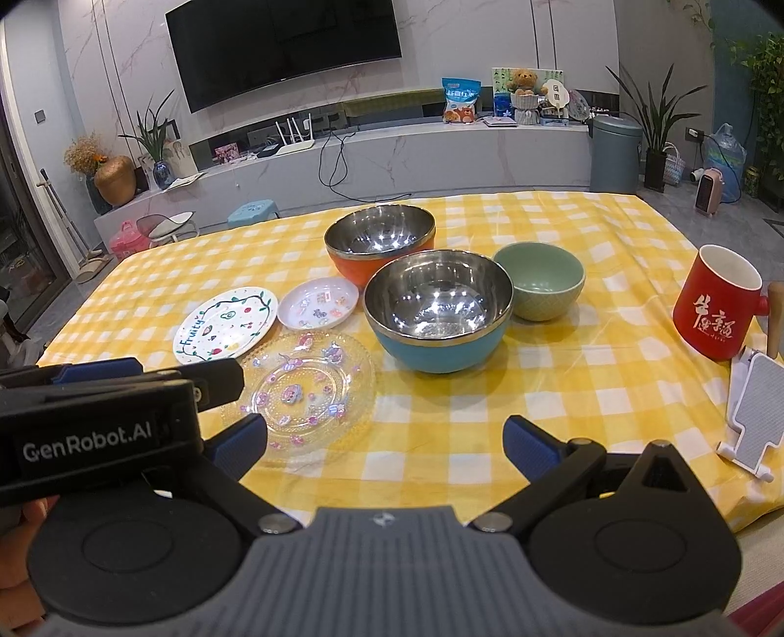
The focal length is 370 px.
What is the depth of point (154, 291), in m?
0.565
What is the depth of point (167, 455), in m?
0.073
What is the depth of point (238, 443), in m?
0.109
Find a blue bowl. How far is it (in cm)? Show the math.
Location: (439, 309)
Edge pixels: (372, 329), (513, 291)
Size in pixels = sqrt((513 - 372)^2 + (329 - 291)^2) = 146 px
Actual size ≈ 12.2 cm
Depth = focal length * actual size / size in pixels = 370 * 12.2 / 146 = 30.9 cm
